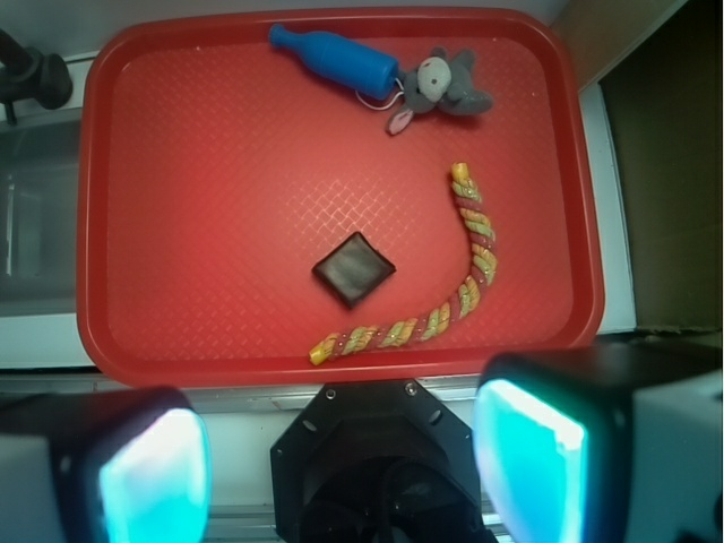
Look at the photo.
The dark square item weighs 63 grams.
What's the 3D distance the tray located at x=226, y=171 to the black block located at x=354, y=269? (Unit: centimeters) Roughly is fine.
13cm
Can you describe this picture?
A robot gripper's two glowing fingertips are seen above a tray holding a blue bottle-shaped object, a grey plush animal, a dark square item and a twisted multicoloured rope-like piece.
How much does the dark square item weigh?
The dark square item weighs 63 grams.
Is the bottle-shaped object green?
No, it's blue.
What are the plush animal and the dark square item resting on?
A red plastic tray.
